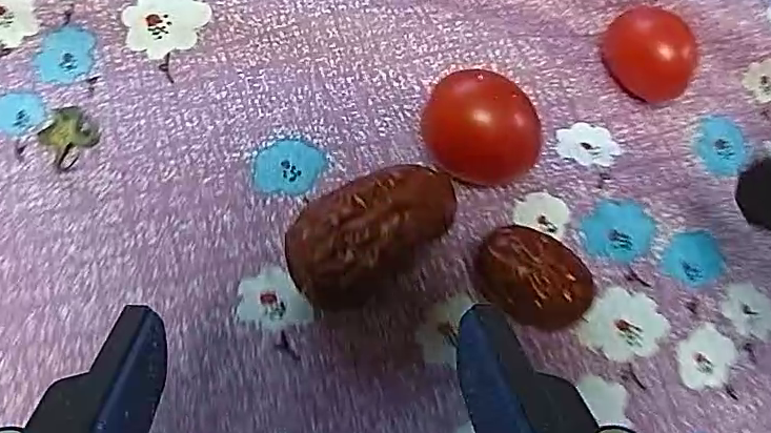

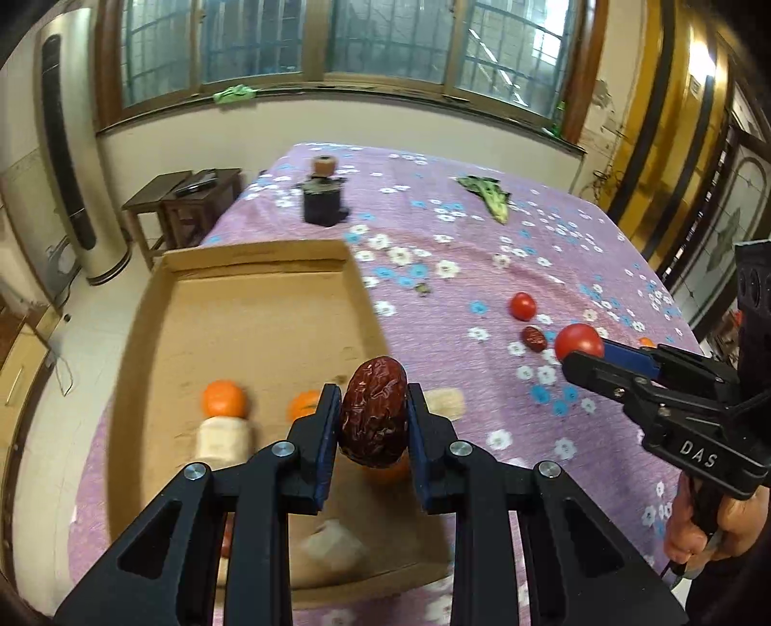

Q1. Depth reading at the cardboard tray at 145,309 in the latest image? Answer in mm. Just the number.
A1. 210

